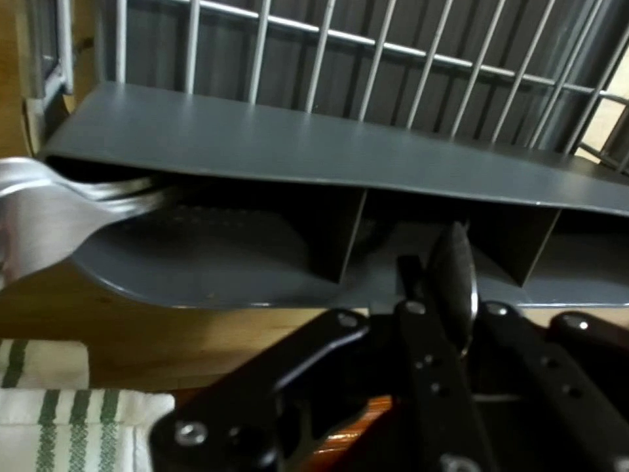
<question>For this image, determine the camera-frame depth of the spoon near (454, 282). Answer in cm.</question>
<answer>14.3 cm</answer>
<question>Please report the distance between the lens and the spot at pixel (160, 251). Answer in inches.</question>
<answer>7.2 in</answer>
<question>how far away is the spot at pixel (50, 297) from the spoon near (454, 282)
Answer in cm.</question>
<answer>29.4 cm</answer>
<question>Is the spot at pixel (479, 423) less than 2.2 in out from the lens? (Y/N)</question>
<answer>N</answer>
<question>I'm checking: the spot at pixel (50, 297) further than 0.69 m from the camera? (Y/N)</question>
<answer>N</answer>
